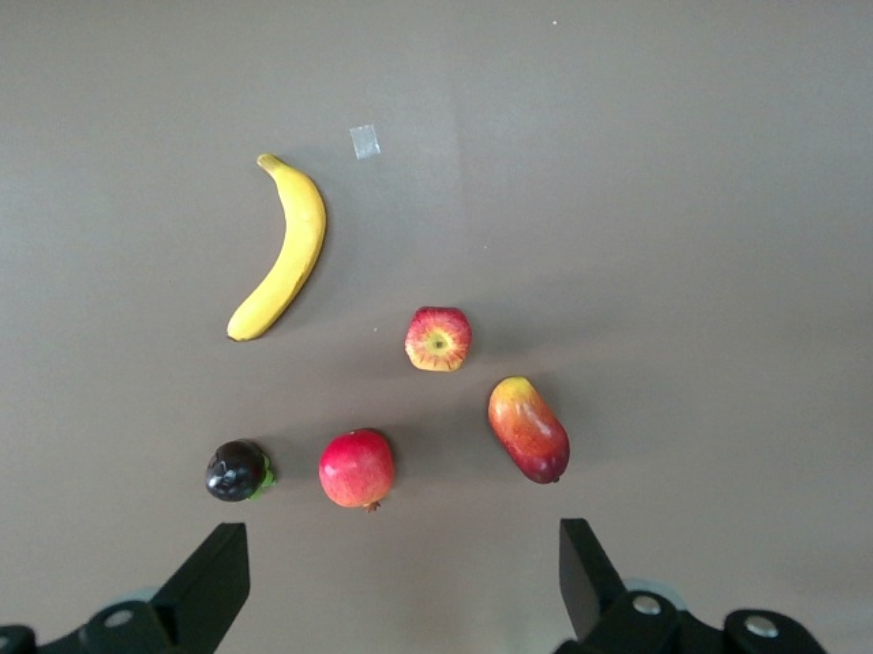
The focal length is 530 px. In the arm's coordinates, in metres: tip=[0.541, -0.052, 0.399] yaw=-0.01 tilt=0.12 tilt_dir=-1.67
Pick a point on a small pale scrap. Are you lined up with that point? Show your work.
Small pale scrap: pixel (364, 142)
Going straight down, the gripper lands at: (433, 322)
Error right in the image ≈ -0.065 m
Error up in the image ≈ 0.174 m
Image right, in the arm's axes = (cos(yaw), sin(yaw)) = (cos(-0.01), sin(-0.01)) = (1.000, -0.010)
Image up, in the arm's axes = (-sin(yaw), cos(yaw)) = (0.010, 1.000)
Move = error right × image right + error up × image up = -0.065 × (1.000, -0.010) + 0.174 × (0.010, 1.000) = (-0.063, 0.175) m
Target = tip + move = (0.541, -0.052) + (-0.063, 0.175) = (0.478, 0.123) m
Length of the move = √((-0.063)² + 0.175²) = 0.186 m
Lined up (within 0.02 m)? 0.186 ≥ 0.02, so no
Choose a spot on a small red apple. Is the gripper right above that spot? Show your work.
Small red apple: pixel (438, 337)
Going straight down, the gripper lands at: (433, 322)
Error right in the image ≈ 0.005 m
Error up in the image ≈ -0.013 m
Image right, in the arm's axes = (cos(yaw), sin(yaw)) = (cos(-0.01), sin(-0.01)) = (1.000, -0.010)
Image up, in the arm's axes = (-sin(yaw), cos(yaw)) = (0.010, 1.000)
Move = error right × image right + error up × image up = 0.005 × (1.000, -0.010) + (-0.013) × (0.010, 1.000) = (0.005, -0.013) m
Target = tip + move = (0.541, -0.052) + (0.005, -0.013) = (0.546, -0.065) m
Length of the move = √(0.005² + (-0.013)²) = 0.014 m
Lined up (within 0.02 m)? 0.014 < 0.02, so yes
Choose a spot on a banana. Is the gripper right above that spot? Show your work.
Banana: pixel (287, 278)
Going straight down, the gripper lands at: (433, 322)
Error right in the image ≈ -0.143 m
Error up in the image ≈ 0.044 m
Image right, in the arm's axes = (cos(yaw), sin(yaw)) = (cos(-0.01), sin(-0.01)) = (1.000, -0.010)
Image up, in the arm's axes = (-sin(yaw), cos(yaw)) = (0.010, 1.000)
Move = error right × image right + error up × image up = -0.143 × (1.000, -0.010) + 0.044 × (0.010, 1.000) = (-0.143, 0.045) m
Target = tip + move = (0.541, -0.052) + (-0.143, 0.045) = (0.398, -0.007) m
Length of the move = √((-0.143)² + 0.045²) = 0.150 m
Lined up (within 0.02 m)? 0.150 ≥ 0.02, so no
